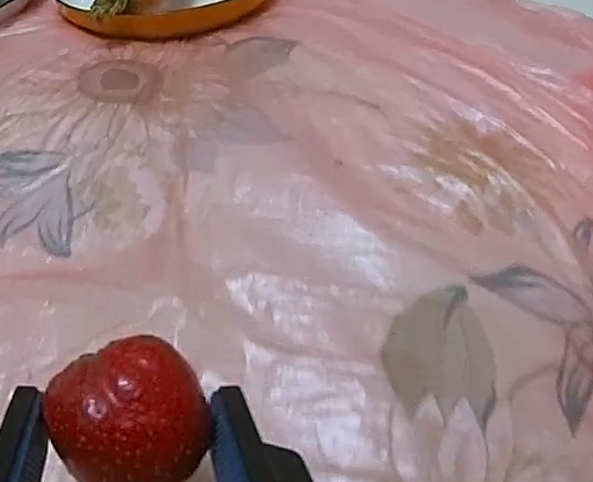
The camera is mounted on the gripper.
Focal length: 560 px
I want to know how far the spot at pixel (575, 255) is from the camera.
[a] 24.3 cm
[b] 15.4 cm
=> a
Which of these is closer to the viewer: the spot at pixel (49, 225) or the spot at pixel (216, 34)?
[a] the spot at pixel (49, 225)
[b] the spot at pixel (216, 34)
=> a
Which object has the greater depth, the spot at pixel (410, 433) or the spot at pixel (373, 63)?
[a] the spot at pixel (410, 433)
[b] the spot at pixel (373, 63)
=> b
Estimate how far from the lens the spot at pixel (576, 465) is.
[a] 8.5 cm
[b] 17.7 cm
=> b
